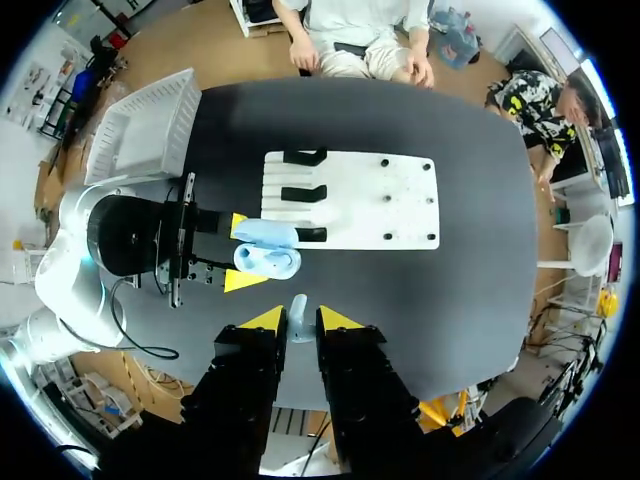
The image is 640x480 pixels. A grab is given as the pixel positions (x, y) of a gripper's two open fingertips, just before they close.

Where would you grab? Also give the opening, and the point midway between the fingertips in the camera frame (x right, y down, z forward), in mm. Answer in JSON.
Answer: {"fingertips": [[305, 149], [305, 172]], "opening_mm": 42, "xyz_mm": [-5, -115, 324]}

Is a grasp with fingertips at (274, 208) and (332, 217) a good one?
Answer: No

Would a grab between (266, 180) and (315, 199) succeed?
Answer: No

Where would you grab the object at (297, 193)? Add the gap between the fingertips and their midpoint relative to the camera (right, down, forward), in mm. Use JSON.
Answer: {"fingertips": [[280, 183], [330, 205]], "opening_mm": 86, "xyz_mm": [-5, -60, 321]}

